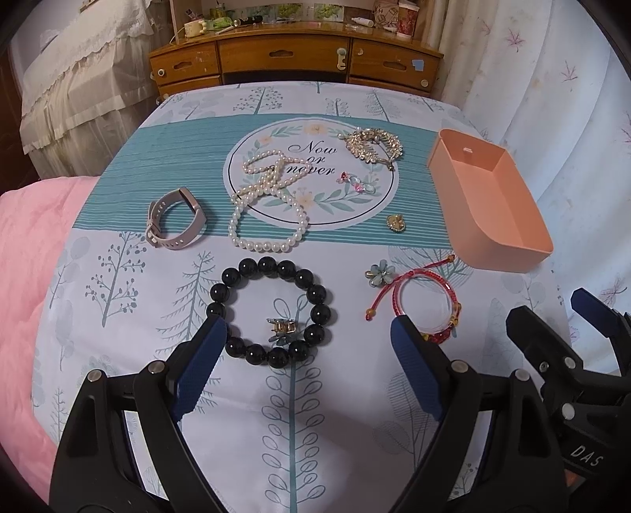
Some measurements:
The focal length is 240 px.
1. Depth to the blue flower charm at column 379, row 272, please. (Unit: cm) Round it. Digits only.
20
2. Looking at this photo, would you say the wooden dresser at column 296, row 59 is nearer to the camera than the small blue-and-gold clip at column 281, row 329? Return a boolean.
False
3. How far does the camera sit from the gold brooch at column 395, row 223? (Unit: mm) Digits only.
219
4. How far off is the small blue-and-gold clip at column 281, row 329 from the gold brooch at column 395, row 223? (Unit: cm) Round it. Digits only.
14
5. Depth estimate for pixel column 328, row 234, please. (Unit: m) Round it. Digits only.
0.22
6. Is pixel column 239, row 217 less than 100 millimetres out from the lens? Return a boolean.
False
